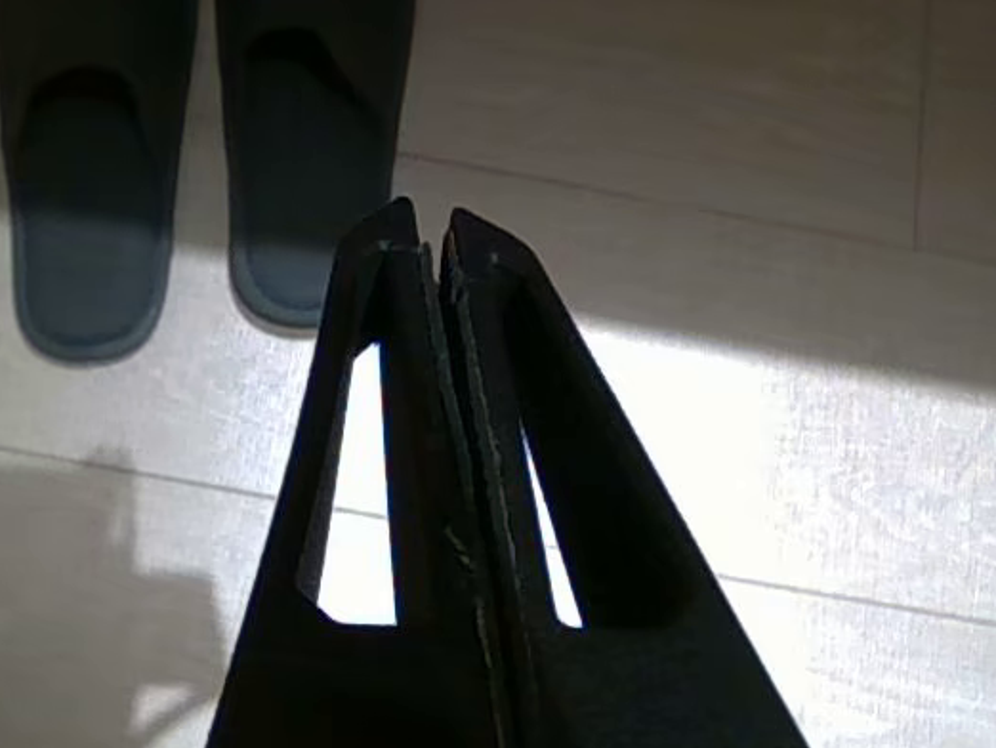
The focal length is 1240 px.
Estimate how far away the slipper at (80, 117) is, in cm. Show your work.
Physical size ≈ 9.7 cm
Opposite edges: (0, 117), (184, 117)
Apparent size = 184 - 0 = 184 px
Depth = focal length · physical size / apparent size = 1240 · 9.7 / 184 = 65.4 cm
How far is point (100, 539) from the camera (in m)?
0.62
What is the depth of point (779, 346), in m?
0.66
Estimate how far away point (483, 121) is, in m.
0.68
